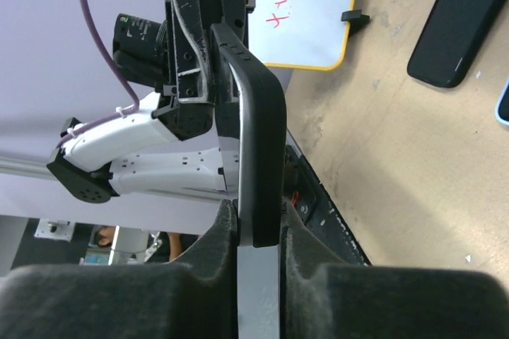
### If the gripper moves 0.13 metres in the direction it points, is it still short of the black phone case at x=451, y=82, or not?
yes

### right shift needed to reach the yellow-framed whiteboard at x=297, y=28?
yes

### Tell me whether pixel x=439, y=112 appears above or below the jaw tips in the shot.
above

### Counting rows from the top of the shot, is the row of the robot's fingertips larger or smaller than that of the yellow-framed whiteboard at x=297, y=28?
larger

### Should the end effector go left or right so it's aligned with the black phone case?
right

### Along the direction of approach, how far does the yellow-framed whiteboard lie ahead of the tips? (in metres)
0.407 metres

